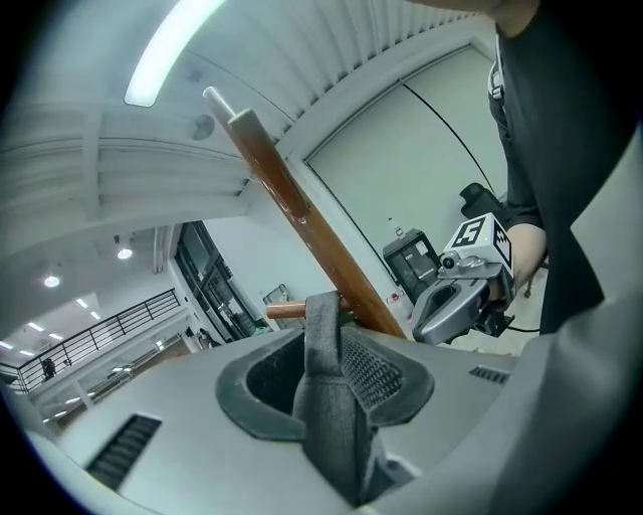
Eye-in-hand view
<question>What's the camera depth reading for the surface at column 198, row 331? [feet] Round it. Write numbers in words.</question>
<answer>thirteen feet</answer>
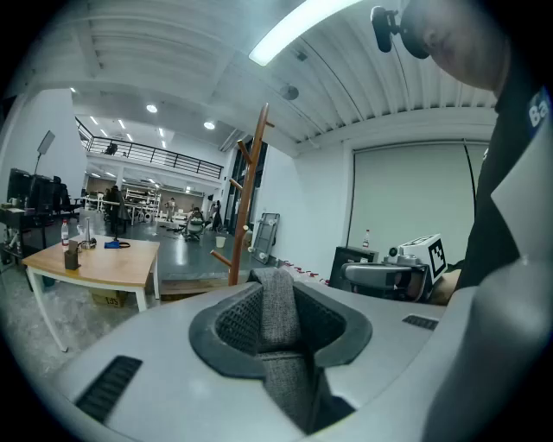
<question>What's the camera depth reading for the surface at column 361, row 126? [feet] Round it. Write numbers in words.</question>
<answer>five feet</answer>
